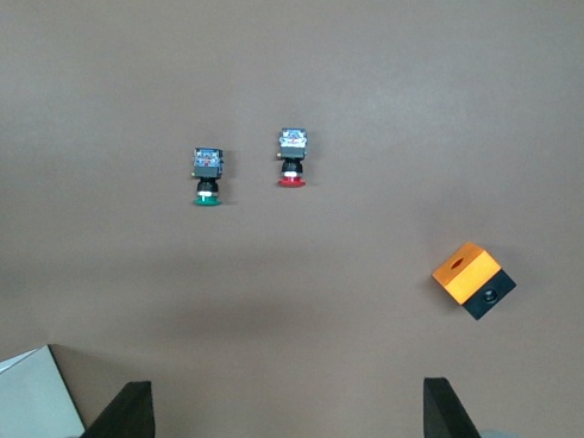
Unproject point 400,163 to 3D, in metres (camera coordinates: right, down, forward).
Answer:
(0.156, -0.079, 0.653)

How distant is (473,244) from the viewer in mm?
626

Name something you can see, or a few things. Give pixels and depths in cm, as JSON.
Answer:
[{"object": "orange block", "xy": [472, 281], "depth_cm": 58.7}, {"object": "green-capped button", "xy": [209, 176], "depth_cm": 64.7}, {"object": "red-capped button", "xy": [293, 156], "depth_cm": 63.8}]

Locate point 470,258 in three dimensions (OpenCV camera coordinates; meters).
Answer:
(0.239, 0.053, 0.601)

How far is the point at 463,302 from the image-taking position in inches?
23.27

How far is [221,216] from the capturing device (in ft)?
2.233

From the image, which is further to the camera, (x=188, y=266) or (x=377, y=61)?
(x=188, y=266)

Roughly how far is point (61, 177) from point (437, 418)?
68.6 centimetres

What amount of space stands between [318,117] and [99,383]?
525 mm

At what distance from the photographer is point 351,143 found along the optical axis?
65.5 cm

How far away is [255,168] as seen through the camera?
66.9cm

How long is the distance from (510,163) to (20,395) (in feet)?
2.436

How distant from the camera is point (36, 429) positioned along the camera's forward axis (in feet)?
2.073

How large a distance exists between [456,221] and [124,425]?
1.971ft

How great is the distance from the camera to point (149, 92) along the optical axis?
66.7cm

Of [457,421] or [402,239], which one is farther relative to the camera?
[402,239]

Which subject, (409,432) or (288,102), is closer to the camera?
(288,102)

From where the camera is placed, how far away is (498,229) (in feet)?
2.141
